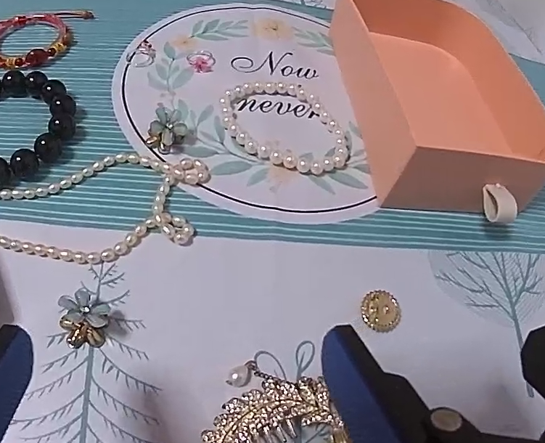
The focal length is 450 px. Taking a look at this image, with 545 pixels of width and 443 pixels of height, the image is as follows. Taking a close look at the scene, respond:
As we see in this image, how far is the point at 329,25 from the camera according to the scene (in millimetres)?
334

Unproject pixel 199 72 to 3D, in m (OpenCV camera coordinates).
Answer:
(-0.044, -0.095, 0.270)

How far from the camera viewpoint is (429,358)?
19.6cm

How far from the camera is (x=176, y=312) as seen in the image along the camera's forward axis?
0.18 meters

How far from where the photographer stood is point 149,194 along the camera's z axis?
0.697 ft

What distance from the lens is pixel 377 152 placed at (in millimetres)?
244

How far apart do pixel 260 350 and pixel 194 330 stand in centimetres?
2.9

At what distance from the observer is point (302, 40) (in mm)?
314

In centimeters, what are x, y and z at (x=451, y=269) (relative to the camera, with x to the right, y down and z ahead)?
(9.8, 2.6, 22.6)

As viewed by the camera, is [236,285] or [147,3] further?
[147,3]

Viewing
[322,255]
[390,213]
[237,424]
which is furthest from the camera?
[390,213]

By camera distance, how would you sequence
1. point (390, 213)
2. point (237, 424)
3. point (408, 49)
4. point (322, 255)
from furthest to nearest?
1. point (408, 49)
2. point (390, 213)
3. point (322, 255)
4. point (237, 424)

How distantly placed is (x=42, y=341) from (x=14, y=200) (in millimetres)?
76

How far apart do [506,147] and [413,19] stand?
0.418 feet

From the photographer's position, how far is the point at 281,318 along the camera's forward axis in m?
0.19

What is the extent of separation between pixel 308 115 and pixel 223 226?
0.321 feet

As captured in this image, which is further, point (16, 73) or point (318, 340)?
point (16, 73)

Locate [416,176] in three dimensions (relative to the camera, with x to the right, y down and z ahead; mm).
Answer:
(74, -22, 218)

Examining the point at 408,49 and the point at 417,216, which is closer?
the point at 417,216

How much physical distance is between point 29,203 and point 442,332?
0.21m

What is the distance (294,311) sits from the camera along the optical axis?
195mm

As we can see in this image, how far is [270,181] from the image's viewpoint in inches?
9.14

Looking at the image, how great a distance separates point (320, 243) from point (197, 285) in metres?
0.06
